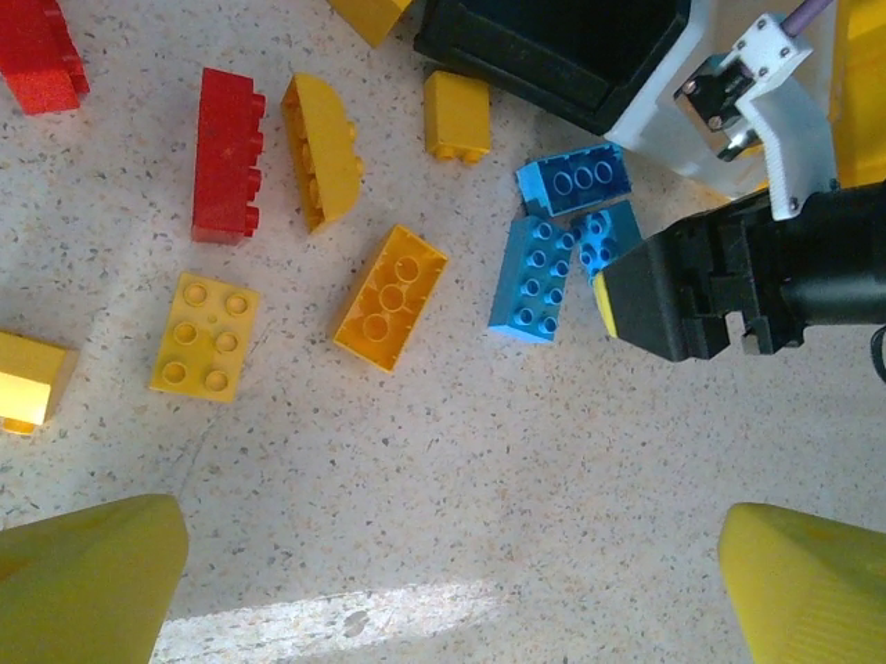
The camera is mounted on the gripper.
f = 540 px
Where would you grab the red lego at pixel (229, 152), its left or right side, to pull it in toward the middle of the image?
[a] right [b] left
-> [a] right
To put the red lego at pixel (229, 152) dead centre, is aiming the camera a bit more to the left the correct fix?
[a] yes [b] no
-> [a] yes
